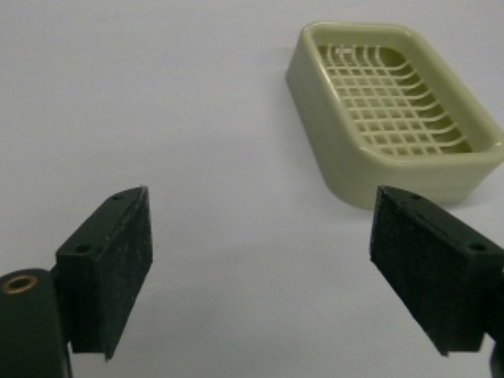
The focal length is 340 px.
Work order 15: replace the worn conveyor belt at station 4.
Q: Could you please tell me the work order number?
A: The work order number is 15.
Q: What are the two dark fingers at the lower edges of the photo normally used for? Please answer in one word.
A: Gripping
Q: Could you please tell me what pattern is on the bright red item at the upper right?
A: It's pale green, not red.
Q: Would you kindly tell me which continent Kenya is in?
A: Africa
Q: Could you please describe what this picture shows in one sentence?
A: A pale green, rectangular plastic container with a grid-like bottom sits on a plain light surface, with two dark gripper fingers visible at the lower left and right.
Q: Estimate the camera's range to the dish at (x=399, y=118). In cm, please. Number only.
A: 19.2
